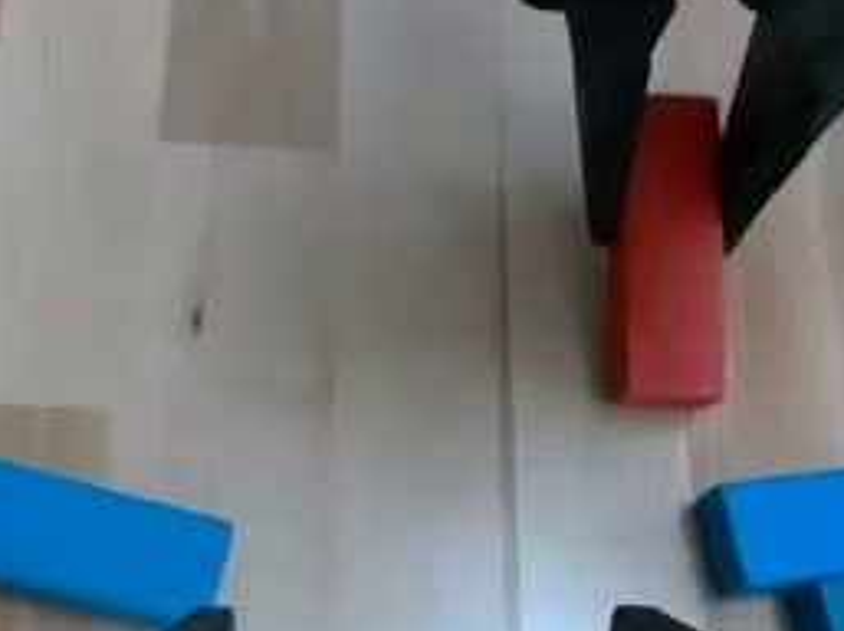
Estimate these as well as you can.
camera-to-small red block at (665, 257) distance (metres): 0.253
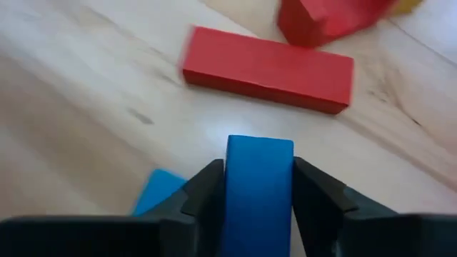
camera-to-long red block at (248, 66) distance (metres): 0.122
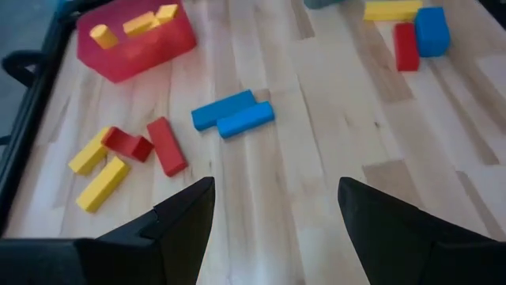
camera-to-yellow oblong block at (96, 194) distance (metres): 0.333
